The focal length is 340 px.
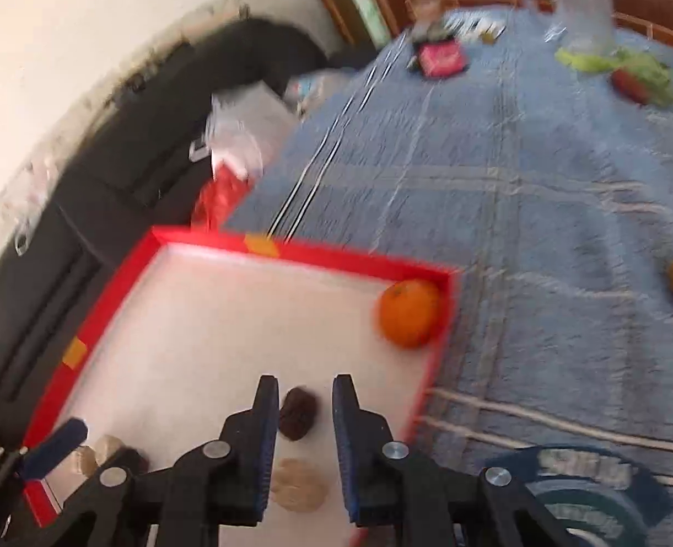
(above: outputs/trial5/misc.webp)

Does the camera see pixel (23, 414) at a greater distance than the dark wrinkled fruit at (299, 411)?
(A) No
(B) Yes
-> B
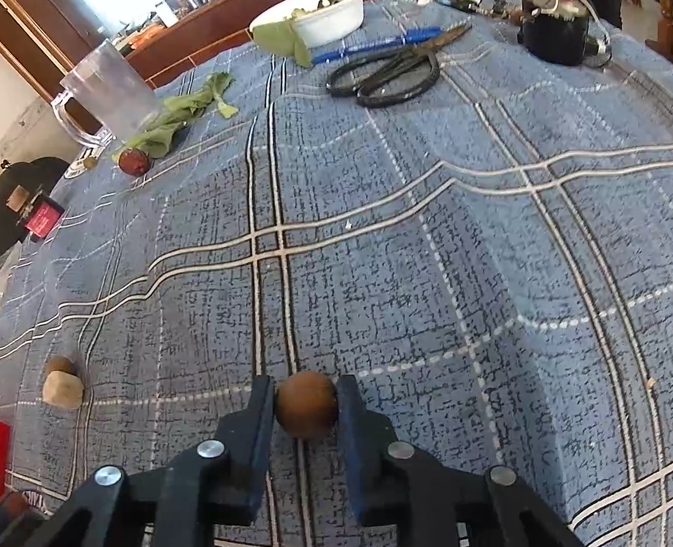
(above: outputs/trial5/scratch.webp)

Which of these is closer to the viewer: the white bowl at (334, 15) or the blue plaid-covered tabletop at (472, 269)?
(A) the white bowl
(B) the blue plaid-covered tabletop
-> B
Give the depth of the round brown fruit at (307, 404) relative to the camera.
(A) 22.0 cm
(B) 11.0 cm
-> B
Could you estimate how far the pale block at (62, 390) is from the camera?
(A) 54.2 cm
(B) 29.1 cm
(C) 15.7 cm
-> C
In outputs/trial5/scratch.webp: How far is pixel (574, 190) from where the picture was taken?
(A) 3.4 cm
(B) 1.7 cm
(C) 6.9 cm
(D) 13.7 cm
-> D
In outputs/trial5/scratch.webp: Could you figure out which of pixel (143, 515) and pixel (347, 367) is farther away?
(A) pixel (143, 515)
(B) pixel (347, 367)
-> B
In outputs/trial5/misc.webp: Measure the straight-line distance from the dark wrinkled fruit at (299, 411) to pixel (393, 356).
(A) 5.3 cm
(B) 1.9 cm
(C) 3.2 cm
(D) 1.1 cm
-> A
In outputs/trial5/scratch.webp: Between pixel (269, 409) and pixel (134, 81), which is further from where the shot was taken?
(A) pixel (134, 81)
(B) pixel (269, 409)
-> A
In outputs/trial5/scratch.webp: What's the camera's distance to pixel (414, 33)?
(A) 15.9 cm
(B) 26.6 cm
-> B
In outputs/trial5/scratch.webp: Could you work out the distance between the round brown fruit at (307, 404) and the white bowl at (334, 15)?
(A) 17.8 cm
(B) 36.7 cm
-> B
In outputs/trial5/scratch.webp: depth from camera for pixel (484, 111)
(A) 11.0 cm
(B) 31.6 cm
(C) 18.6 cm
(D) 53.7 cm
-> C
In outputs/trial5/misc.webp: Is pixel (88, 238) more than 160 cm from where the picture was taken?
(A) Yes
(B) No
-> B
